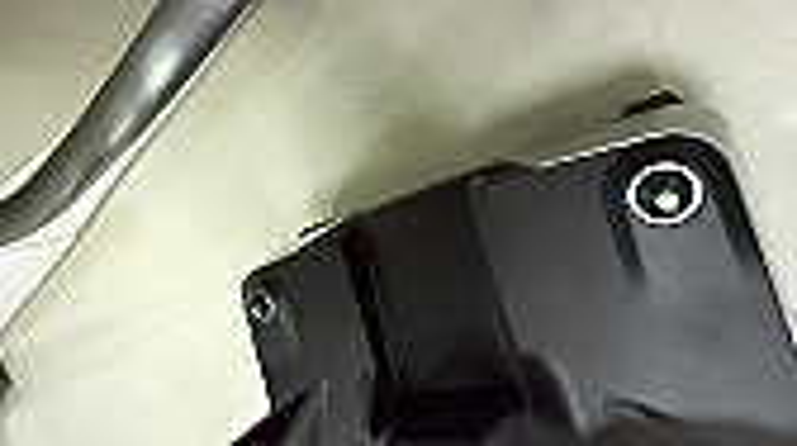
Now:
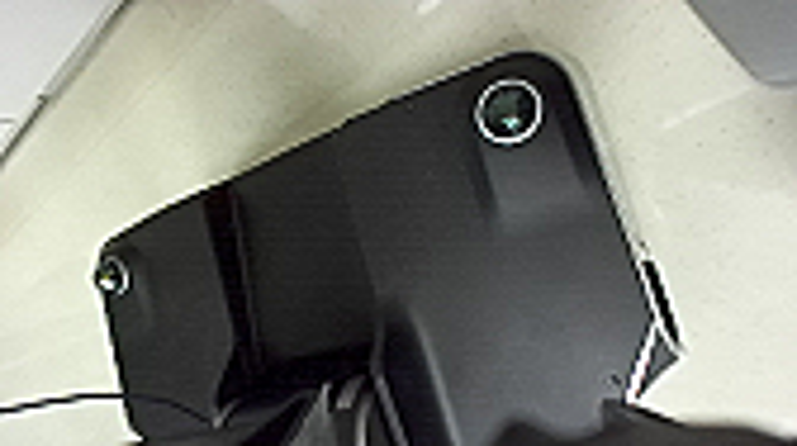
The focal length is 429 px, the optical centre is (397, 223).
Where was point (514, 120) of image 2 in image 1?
[668, 203]
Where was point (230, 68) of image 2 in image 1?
[334, 93]
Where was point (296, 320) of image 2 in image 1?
[432, 355]
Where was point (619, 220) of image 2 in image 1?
[780, 305]
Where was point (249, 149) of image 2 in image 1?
[356, 171]
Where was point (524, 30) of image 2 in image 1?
[645, 58]
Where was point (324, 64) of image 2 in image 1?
[429, 89]
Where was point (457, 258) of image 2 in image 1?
[604, 324]
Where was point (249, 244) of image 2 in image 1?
[381, 282]
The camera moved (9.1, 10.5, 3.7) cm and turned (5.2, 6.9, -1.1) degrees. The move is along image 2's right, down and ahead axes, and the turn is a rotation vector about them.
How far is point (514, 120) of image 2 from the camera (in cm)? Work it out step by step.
Same point in image 1: (668, 203)
Lens distortion: small
Corrected for the turn = (668, 203) rotated by (-5.2, -6.9, 1.1) degrees = (601, 246)
Shift in y = 246 − 120 = 126 px
Pixels from centre = 246 − 223 = 23 px
Depth = (focal length × move down − pixels from centre × move ahead) ÷ shift = (429 × 10.5 − 23 × 3.7) ÷ 126 = (4504.5 − 85.1) ÷ 126 = 4419.4 ÷ 126 = 35.1 cm
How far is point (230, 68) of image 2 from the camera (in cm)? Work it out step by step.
Same point in image 1: (334, 93)
Lens distortion: small
Corrected for the turn = (334, 93) rotated by (-5.2, -6.9, 1.1) degrees = (284, 130)
Shift in y = 130 − 68 = 62 px
Pixels from centre = 130 − 223 = -93 px
Depth = (focal length × move down − pixels from centre × move ahead) ÷ shift = (429 × 10.5 − (-93) × 3.7) ÷ 62 = (4504.5 − (-344.1)) ÷ 62 = 4848.6 ÷ 62 = 78.2 cm
